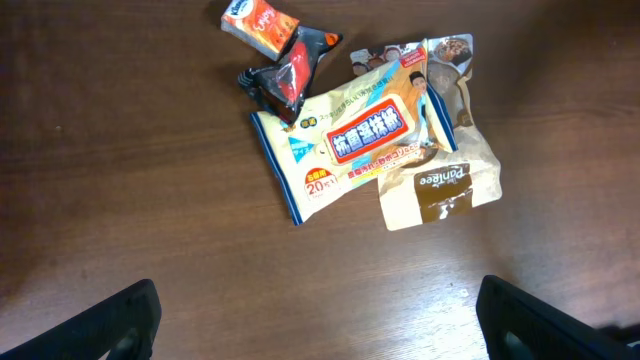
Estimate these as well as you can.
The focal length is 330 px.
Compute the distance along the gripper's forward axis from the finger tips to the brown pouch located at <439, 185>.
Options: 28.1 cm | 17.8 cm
28.1 cm
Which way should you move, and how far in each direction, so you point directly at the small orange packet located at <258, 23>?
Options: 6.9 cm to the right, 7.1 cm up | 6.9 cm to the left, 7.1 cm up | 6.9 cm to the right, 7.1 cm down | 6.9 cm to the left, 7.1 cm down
6.9 cm to the left, 7.1 cm up
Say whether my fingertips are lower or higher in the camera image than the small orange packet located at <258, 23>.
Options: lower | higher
lower
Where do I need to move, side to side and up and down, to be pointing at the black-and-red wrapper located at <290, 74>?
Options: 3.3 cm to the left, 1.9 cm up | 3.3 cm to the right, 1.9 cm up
3.3 cm to the left, 1.9 cm up
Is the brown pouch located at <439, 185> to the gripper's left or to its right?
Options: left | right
right
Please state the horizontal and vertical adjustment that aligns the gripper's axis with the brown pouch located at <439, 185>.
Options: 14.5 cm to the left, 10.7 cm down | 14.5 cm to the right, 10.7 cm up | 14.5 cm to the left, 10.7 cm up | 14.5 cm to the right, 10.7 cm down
14.5 cm to the right, 10.7 cm down
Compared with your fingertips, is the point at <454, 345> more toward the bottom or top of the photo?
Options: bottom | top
bottom
